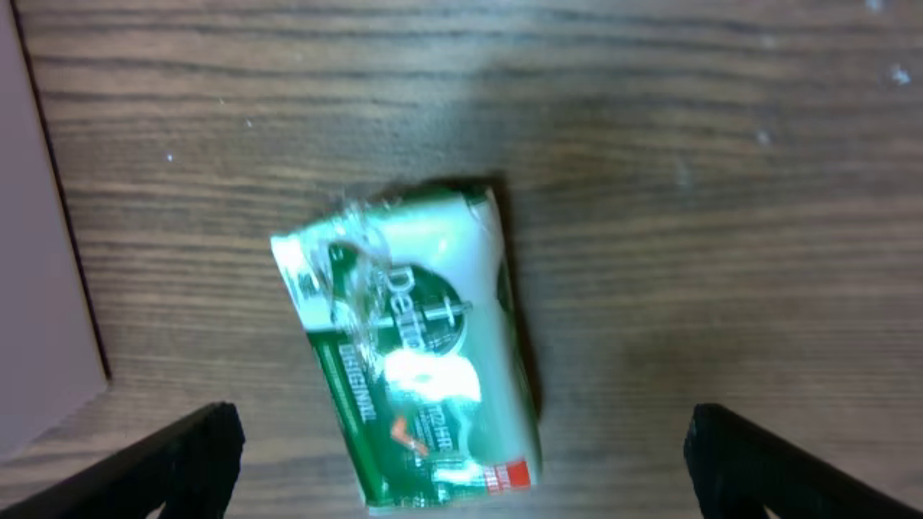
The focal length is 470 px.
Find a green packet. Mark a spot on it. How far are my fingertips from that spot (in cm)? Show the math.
Where the fingertips would meet: at (456, 429), depth ≈ 9.5 cm
Green packet: at (392, 268), depth ≈ 10.9 cm
Ahead = object depth − fingertip depth = 10.9 − 9.5 = 1.4 cm
Right of the fingertips ≈ -1.5 cm
Down from the fingertips ≈ -3.2 cm
Distance = √(ahead² + right² + down²) = √(1.4² + (-1.5)² + (-3.2)²) = 3.8 cm
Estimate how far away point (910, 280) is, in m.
0.125
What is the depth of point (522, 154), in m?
0.125
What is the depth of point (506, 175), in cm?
12.8
